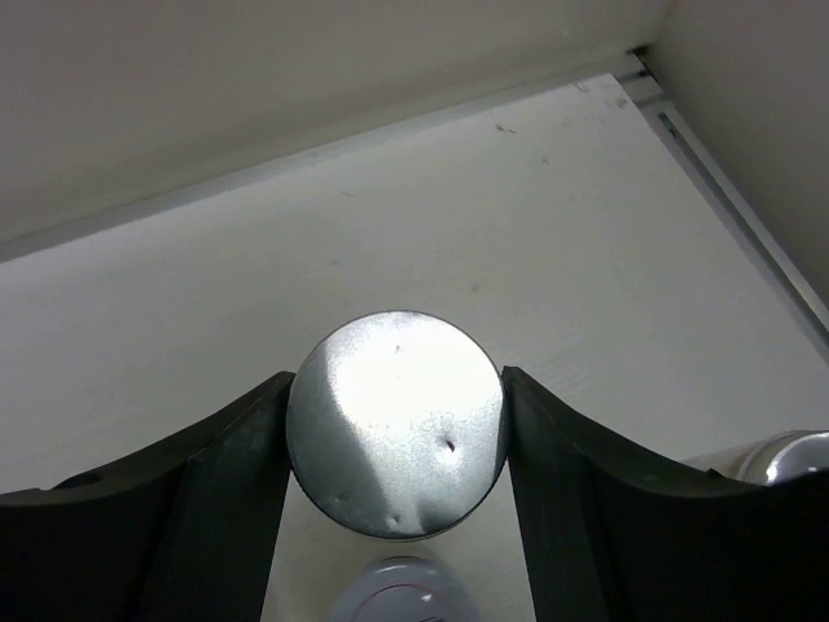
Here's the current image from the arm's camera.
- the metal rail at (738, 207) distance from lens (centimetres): 38
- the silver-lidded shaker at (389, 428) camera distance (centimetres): 12
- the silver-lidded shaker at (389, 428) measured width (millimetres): 53
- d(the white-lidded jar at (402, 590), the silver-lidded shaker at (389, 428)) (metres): 0.10
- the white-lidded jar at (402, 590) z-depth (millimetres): 189
